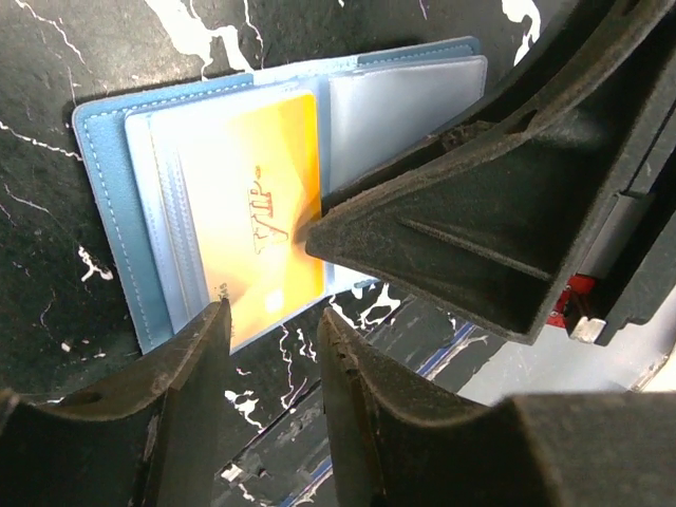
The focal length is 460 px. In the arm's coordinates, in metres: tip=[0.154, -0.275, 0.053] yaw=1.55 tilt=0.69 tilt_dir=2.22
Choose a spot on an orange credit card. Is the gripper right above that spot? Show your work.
Orange credit card: pixel (250, 166)
Going straight down, the gripper lands at: (234, 279)
Gap right in the image ≈ 0.009 m
Gap up in the image ≈ 0.041 m
Image right, in the arm's axes = (cos(yaw), sin(yaw)) = (cos(1.55), sin(1.55)) = (0.021, 1.000)
Image up, in the arm's axes = (-sin(yaw), cos(yaw)) = (-1.000, 0.021)
Move = gap right × image right + gap up × image up = 0.009 × (0.021, 1.000) + 0.041 × (-1.000, 0.021) = (-0.041, 0.010) m
New position = tip + move = (0.154, -0.275) + (-0.041, 0.010) = (0.113, -0.265) m
Length of the move = √((-0.041)² + 0.010²) = 0.042 m
Lined up (within 0.02 m)? 0.042 ≥ 0.02, so no
